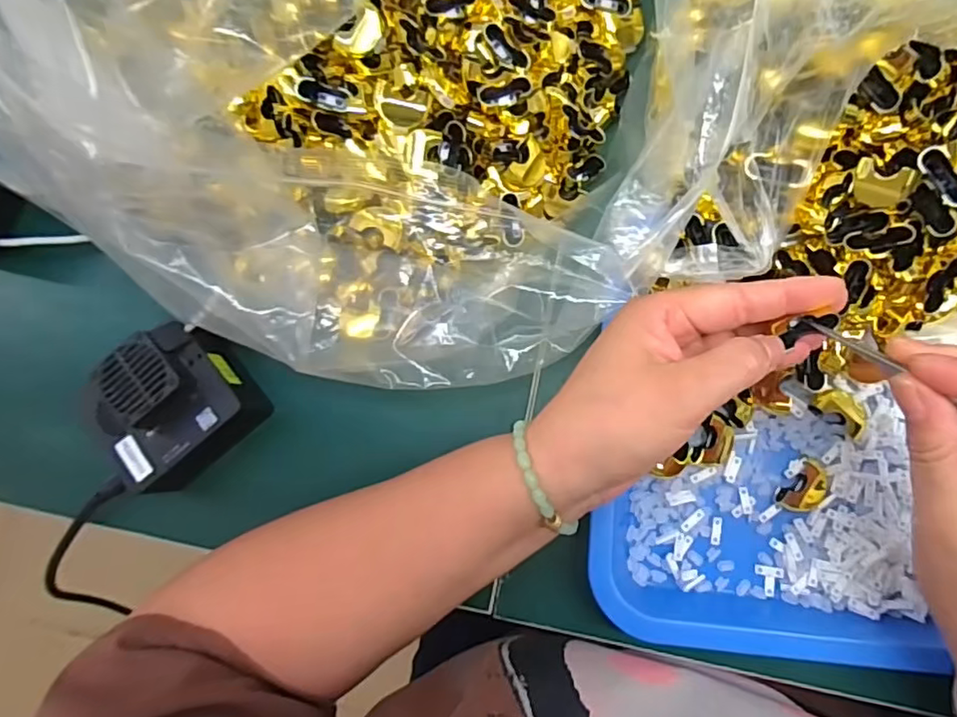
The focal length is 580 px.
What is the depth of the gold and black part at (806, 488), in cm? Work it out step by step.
Edge pixels: (819, 464), (784, 508)
Actual span: about 3.0 cm
Span in pixels = sqrt((819 - 784)^2 + (508 - 464)^2) = 56 px
Depth = focal length * actual span / span in pixels = 580 * 3.0 / 56 = 31.1 cm
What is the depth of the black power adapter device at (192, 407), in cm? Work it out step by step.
Edge pixels: (112, 458), (244, 367)
Actual span: about 9.2 cm
Span in pixels = sqrt((244 - 112)^2 + (458 - 367)^2) = 160 px
Depth = focal length * actual span / span in pixels = 580 * 9.2 / 160 = 33.4 cm
